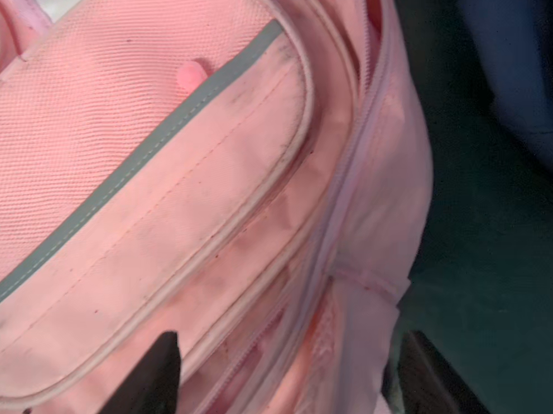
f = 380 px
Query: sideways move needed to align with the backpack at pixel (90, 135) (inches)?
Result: Close to 3.4 in to the left.
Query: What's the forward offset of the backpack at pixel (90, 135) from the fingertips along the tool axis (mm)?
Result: Still 90 mm.
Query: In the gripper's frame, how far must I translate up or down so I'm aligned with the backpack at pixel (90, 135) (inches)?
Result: The gripper should go 0.8 in up.
